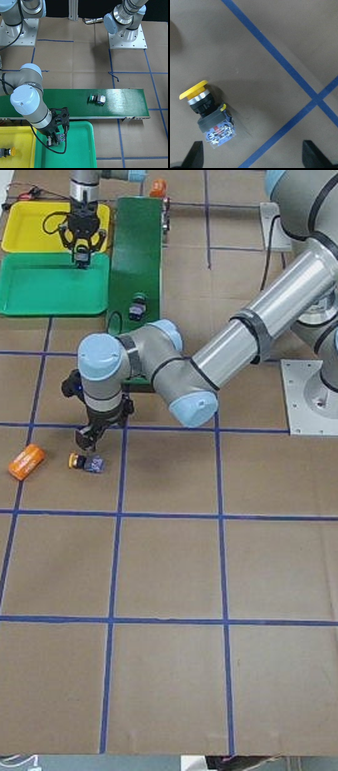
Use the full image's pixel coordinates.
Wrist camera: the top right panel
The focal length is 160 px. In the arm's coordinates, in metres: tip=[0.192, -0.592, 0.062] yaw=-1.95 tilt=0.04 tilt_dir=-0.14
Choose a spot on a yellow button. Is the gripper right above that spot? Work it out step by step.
Yellow button: pixel (206, 113)
Going straight down, the gripper lands at: (250, 124)
Gap right in the image ≈ -0.053 m
Gap up in the image ≈ 0.022 m
Image right, in the arm's axes = (cos(yaw), sin(yaw)) = (cos(-1.95), sin(-1.95)) = (-0.370, -0.929)
Image up, in the arm's axes = (-sin(yaw), cos(yaw)) = (0.929, -0.370)
Move = gap right × image right + gap up × image up = -0.053 × (-0.370, -0.929) + 0.022 × (0.929, -0.370) = (0.040, 0.041) m
Target = tip + move = (0.192, -0.592) + (0.040, 0.041) = (0.232, -0.551) m
Length of the move = √(0.040² + 0.041²) = 0.057 m
Lined up (within 0.02 m)? 0.057 ≥ 0.02, so no
